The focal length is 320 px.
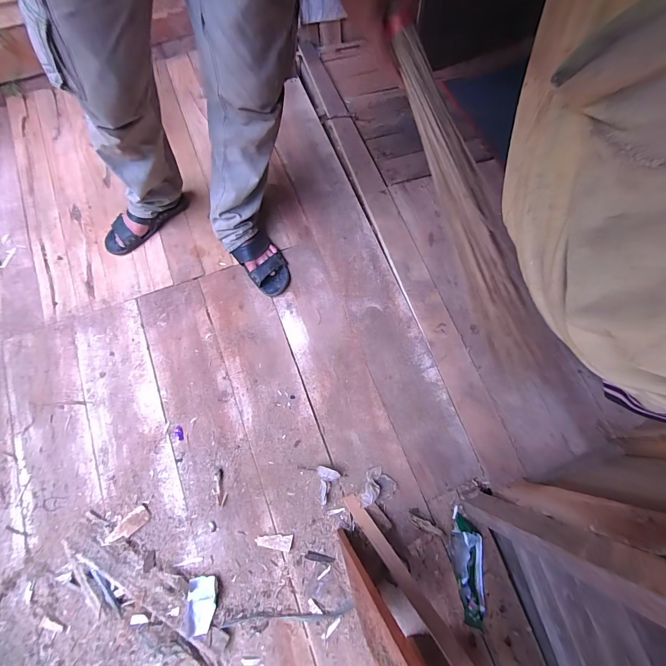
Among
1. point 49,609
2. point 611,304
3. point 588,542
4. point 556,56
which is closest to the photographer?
point 611,304

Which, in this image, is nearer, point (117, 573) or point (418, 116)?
point (418, 116)

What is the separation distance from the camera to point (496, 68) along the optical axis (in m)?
1.215

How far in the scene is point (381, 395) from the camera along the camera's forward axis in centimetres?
83.6

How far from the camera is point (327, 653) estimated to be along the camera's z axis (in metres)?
0.692

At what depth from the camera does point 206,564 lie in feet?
2.376

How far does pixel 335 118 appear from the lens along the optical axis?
1063mm

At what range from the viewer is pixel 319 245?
93.9cm

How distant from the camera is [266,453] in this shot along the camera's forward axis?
31.02 inches

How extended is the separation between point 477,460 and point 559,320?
681 millimetres

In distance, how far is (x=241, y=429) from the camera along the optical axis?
2.638 feet

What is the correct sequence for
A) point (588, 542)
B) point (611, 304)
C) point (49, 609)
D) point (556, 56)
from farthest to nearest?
point (49, 609) → point (588, 542) → point (556, 56) → point (611, 304)

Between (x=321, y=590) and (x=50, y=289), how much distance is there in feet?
3.440

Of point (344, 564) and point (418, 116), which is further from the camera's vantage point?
point (344, 564)

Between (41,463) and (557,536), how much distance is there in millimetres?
1076

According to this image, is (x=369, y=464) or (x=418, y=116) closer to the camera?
(x=418, y=116)

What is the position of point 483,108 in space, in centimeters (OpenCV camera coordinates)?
(59.6, -88.8, 126.7)

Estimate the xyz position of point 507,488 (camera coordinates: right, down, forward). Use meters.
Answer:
(0.412, 0.366, 0.755)

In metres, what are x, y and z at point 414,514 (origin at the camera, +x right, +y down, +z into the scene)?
(0.191, 0.426, 0.750)

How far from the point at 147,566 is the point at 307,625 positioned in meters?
0.375

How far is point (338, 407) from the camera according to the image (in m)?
0.823

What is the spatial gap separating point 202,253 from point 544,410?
103.6 centimetres

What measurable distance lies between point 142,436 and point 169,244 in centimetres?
53.6
